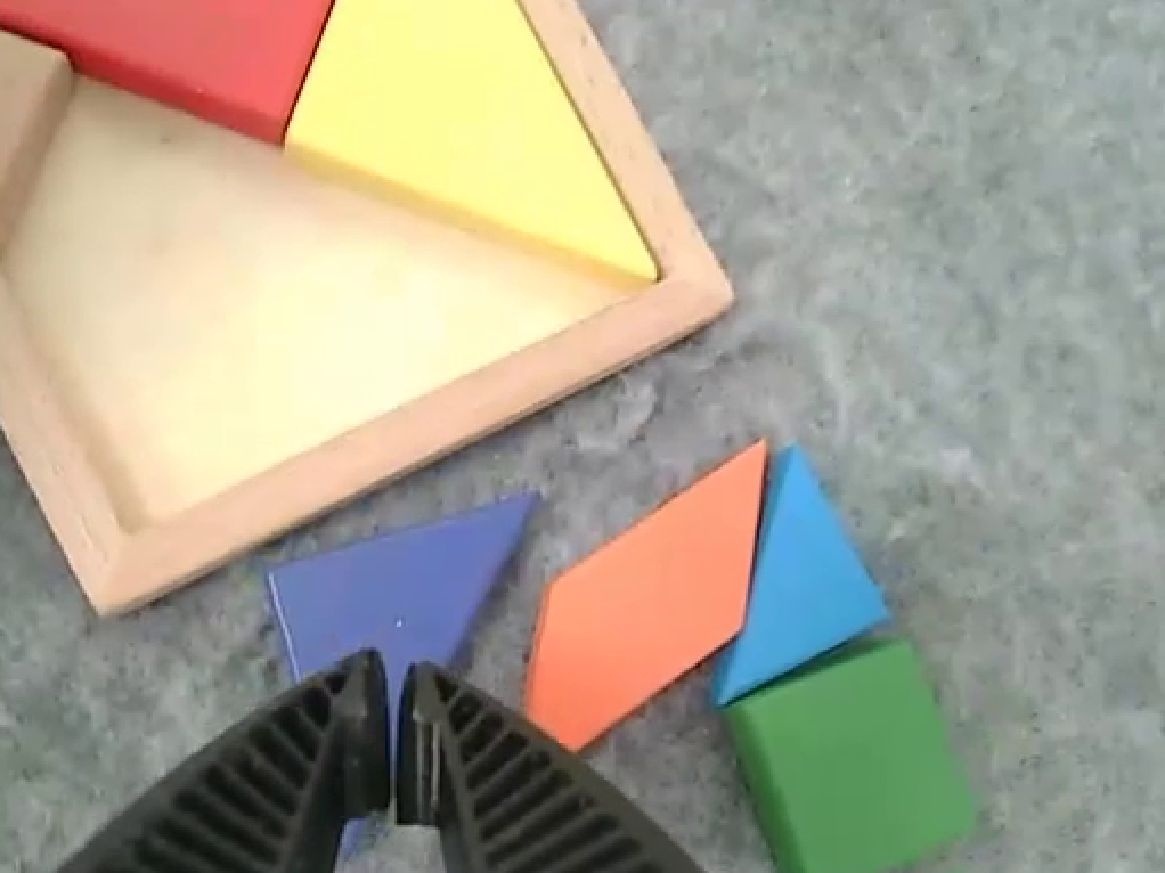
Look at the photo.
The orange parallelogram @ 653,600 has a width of 1.0 inches.
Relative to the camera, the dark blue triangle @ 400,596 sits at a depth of 6.7 inches.
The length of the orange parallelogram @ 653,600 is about 2.0 inches.
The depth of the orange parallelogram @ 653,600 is 6.9 inches.
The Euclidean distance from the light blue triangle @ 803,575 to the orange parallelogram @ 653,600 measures 1.1 inches.
